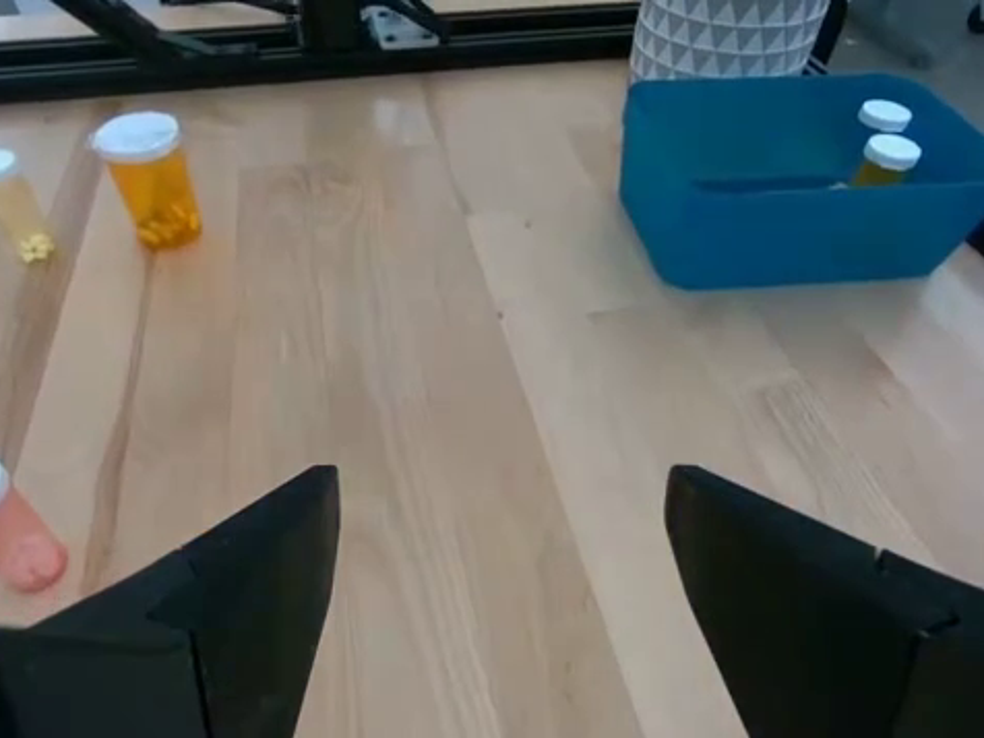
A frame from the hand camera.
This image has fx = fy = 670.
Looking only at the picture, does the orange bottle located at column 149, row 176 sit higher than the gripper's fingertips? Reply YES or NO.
YES.
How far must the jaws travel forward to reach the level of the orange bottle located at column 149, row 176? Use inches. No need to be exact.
Looks like 11 in.
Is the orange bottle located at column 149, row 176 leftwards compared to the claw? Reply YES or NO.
YES
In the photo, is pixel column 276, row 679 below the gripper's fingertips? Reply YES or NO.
YES.
